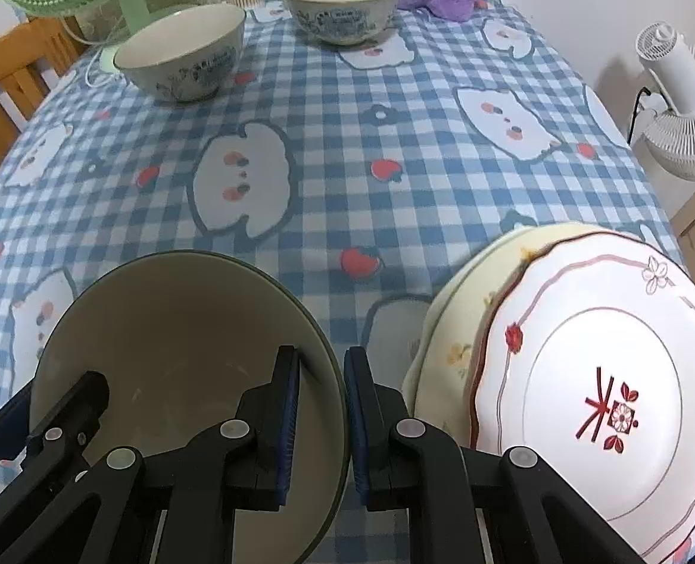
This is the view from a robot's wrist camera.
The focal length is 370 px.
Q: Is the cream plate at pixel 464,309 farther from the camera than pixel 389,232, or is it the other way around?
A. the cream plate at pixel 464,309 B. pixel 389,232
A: B
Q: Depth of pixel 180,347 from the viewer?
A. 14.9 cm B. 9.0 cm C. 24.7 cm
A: A
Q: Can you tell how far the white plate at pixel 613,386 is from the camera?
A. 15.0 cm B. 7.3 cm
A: A
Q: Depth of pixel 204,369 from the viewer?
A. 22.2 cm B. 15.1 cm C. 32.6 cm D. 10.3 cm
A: B
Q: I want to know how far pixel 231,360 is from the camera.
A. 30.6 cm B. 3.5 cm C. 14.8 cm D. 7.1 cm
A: C
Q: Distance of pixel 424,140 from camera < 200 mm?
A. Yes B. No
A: B
